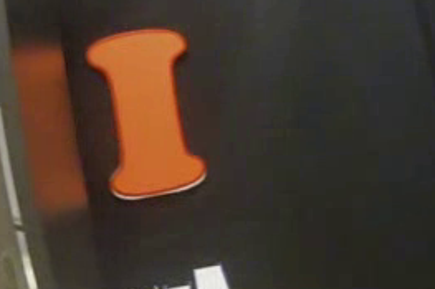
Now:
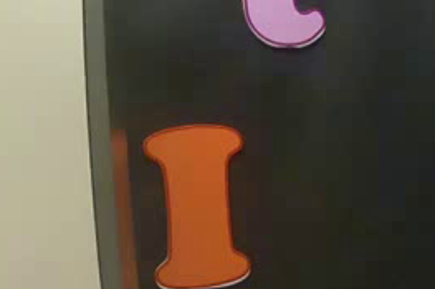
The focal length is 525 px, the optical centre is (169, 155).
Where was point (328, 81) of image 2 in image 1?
out of view
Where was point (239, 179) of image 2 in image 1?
[185, 82]
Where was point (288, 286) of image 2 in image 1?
[244, 187]
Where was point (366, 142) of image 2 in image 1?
[314, 42]
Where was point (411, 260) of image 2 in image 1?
[374, 160]
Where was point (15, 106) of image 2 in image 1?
out of view
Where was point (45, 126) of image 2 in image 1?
out of view
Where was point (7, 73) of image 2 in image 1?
out of view
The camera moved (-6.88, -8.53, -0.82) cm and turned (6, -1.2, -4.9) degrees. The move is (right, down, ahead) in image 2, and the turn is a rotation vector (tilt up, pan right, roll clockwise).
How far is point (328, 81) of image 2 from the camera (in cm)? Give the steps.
Match in image 1: out of view, so can't triangulate
Depth by eye ≈ 93.3 cm
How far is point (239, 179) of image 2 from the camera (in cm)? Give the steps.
Match in image 1: (185, 82)
Lens distortion: too large to triangulate
Depth by eye ≈ 90.2 cm
